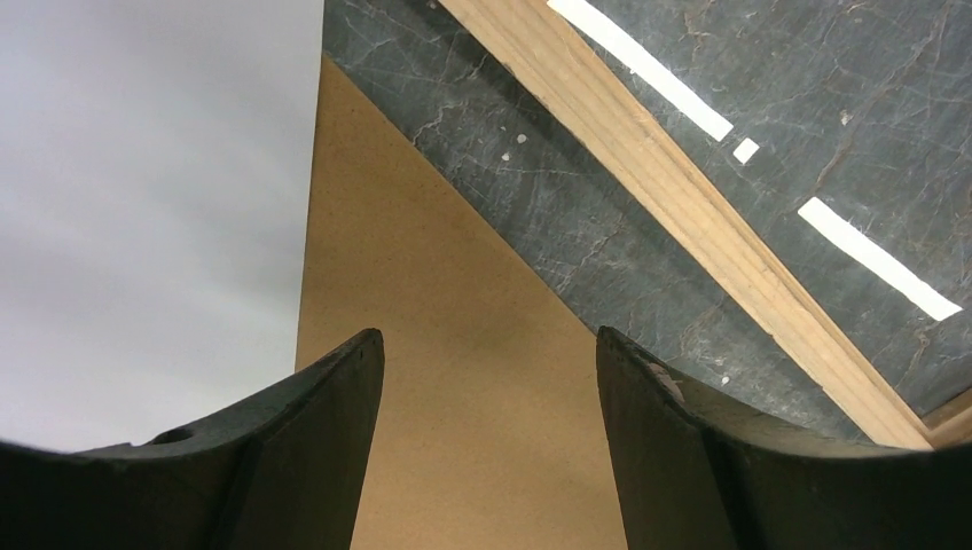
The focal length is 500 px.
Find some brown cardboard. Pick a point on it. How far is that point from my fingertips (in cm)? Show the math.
Where the fingertips would meet: at (486, 338), depth ≈ 14.9 cm
Brown cardboard: at (491, 478), depth ≈ 21.7 cm
Ahead = object depth − fingertip depth = 21.7 − 14.9 = 6.8 cm
Right of the fingertips ≈ 0.1 cm
Down from the fingertips ≈ 7.0 cm
Total distance = √(ahead² + right² + down²) = √(6.8² + 0.1² + 7.0²) = 9.8 cm
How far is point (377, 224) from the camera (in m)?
0.161
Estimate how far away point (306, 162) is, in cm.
14.9
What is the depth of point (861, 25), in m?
0.144
